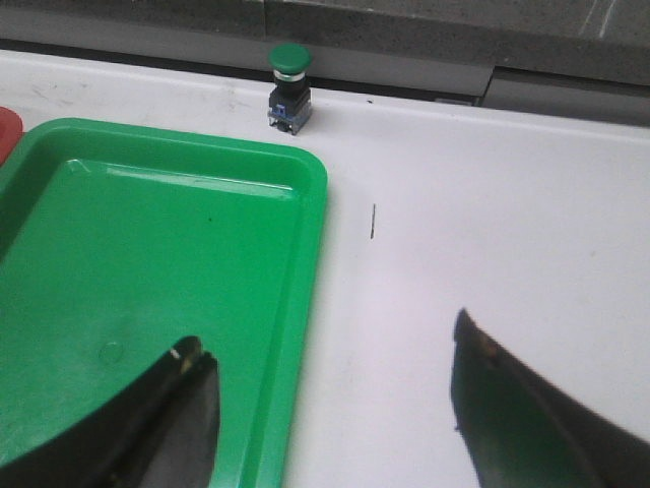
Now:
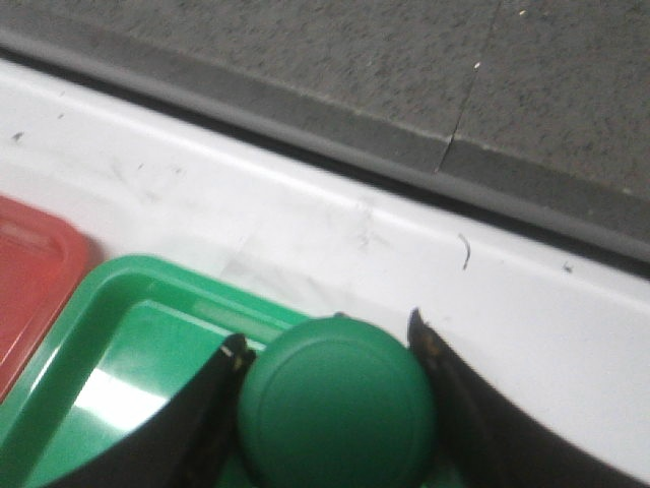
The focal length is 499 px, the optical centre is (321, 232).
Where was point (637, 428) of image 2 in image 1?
[429, 171]
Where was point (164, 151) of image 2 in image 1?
[71, 77]
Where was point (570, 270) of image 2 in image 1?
[371, 102]
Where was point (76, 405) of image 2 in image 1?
[29, 223]
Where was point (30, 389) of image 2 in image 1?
out of view
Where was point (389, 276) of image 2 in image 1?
[252, 121]
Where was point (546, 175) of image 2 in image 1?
[325, 13]
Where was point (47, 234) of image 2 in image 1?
out of view
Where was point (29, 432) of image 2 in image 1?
out of view
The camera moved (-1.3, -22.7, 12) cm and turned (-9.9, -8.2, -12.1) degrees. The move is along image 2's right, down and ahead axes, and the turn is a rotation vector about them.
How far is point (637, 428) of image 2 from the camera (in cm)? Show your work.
Same point in image 1: (429, 171)
Lens distortion: small
Corrected for the turn = (429, 171) rotated by (9.9, 8.2, 12.1) degrees = (532, 111)
Parallax in y = 111 - 428 = -317 px
Pixels from centre = 111 - 232 = -121 px
Depth = (focal length * move down - pixels from centre * move ahead) / parallax = (499 * (-22.7) - (-121) * 12) / (-317) = (-11327.3 - (-1452)) / (-317) = -9875.3 / (-317) = 31.2 cm
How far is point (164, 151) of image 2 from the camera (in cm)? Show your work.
Same point in image 1: (71, 77)
Lens distortion: small
Corrected for the turn = (71, 77) rotated by (9.9, 8.2, 12.1) degrees = (186, -56)
Parallax in y = -56 - 151 = -207 px
Pixels from centre = -56 - 232 = -288 px
Depth = (focal length * move down - pixels from centre * move ahead) / parallax = (499 * (-22.7) - (-288) * 12) / (-207) = (-11327.3 - (-3456)) / (-207) = -7871.3 / (-207) = 38.0 cm
